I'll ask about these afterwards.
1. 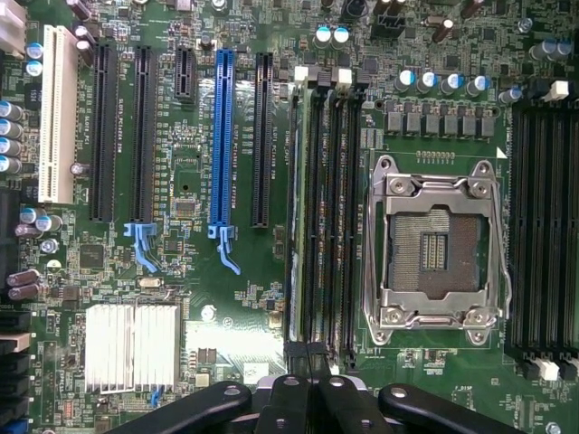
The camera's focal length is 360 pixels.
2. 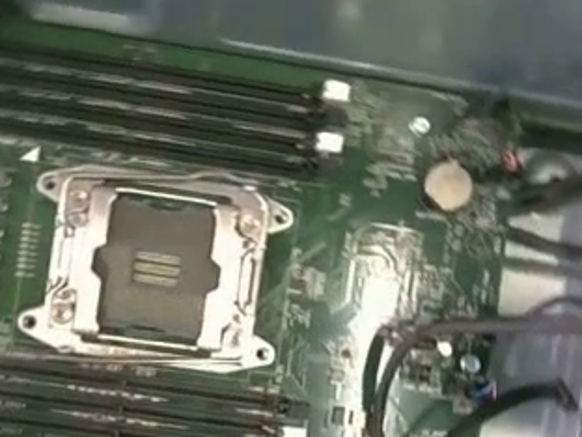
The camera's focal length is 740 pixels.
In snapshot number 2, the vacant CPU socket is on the left.
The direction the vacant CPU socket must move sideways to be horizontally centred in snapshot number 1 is left.
